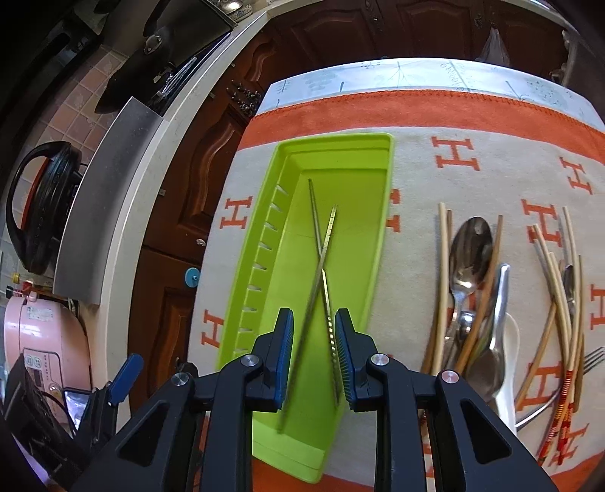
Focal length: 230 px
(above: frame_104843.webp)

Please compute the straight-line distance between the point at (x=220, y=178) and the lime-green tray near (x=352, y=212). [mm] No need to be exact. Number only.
341
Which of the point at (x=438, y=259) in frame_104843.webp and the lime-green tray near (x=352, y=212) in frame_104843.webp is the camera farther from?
lime-green tray near (x=352, y=212) in frame_104843.webp
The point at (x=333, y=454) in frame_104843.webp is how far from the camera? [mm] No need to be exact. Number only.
162
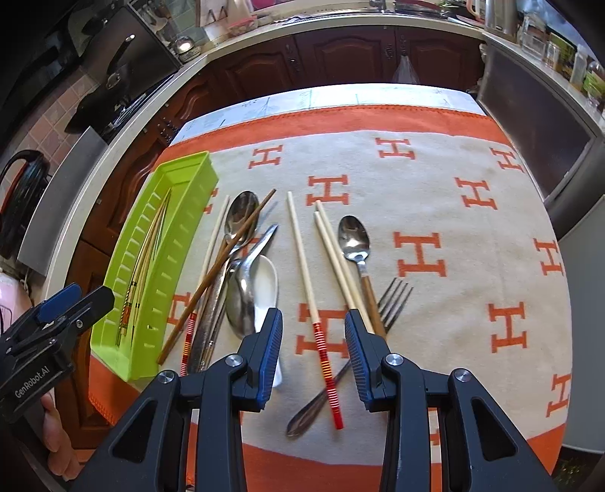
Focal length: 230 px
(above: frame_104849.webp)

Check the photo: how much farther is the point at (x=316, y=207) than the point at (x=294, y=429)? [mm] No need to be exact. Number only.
82
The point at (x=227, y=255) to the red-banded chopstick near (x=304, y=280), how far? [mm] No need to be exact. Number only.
90
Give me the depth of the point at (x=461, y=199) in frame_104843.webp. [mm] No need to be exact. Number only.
176
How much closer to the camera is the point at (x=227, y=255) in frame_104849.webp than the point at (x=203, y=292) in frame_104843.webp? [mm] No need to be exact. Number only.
39
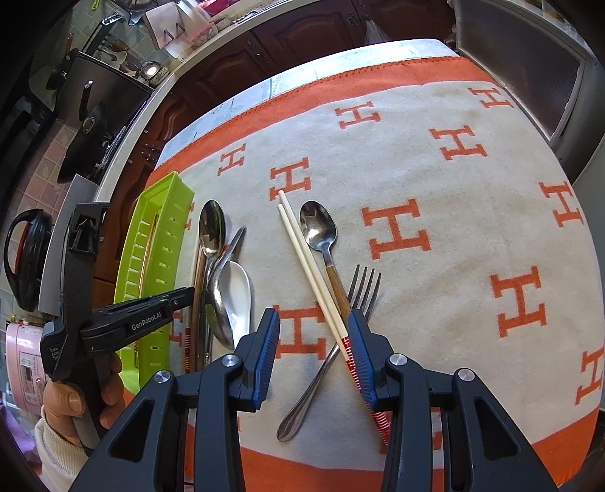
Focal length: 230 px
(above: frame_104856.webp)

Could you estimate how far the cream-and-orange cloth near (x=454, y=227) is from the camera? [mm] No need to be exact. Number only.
151
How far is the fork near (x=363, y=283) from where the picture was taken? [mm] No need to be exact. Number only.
168
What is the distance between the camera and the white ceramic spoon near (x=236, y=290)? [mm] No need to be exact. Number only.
203
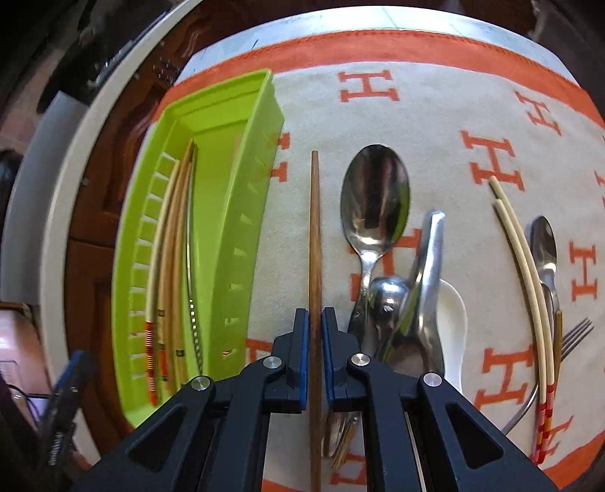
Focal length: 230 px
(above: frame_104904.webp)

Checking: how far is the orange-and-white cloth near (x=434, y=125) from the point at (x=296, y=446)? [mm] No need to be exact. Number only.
252
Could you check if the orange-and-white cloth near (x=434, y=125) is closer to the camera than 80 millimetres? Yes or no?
No
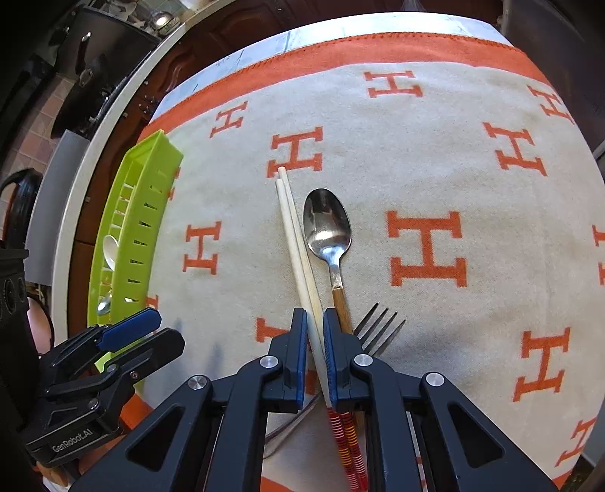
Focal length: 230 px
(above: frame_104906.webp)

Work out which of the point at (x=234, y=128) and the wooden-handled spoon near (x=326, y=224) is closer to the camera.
wooden-handled spoon near (x=326, y=224)
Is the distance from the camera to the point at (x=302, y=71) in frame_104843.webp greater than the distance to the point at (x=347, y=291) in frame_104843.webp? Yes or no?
Yes
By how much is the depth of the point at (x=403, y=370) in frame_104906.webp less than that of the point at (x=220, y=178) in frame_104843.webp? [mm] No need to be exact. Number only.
319
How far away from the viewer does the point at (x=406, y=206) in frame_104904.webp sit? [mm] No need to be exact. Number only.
118
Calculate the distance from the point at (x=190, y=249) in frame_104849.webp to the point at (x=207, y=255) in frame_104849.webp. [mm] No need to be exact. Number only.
32
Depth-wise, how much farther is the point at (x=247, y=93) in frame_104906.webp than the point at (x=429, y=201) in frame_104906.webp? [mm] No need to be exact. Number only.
86
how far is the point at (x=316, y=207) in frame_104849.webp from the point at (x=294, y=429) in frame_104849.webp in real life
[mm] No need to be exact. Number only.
216
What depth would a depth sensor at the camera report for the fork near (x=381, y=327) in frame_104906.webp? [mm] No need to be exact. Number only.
123
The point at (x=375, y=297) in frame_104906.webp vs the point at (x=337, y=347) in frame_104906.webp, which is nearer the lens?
point at (x=337, y=347) in frame_104906.webp
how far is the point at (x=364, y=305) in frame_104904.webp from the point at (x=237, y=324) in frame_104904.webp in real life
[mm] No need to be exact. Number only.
77
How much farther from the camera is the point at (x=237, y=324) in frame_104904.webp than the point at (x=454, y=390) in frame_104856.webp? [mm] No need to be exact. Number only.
74
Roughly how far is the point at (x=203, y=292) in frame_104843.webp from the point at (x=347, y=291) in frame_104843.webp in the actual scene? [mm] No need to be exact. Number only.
185
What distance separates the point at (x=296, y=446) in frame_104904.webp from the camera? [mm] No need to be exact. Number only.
129
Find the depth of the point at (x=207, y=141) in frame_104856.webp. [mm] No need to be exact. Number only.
338
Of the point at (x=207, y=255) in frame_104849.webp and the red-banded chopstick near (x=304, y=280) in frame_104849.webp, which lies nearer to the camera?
red-banded chopstick near (x=304, y=280) in frame_104849.webp
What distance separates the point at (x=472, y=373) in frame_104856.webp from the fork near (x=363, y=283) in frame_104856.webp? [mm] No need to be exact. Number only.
110
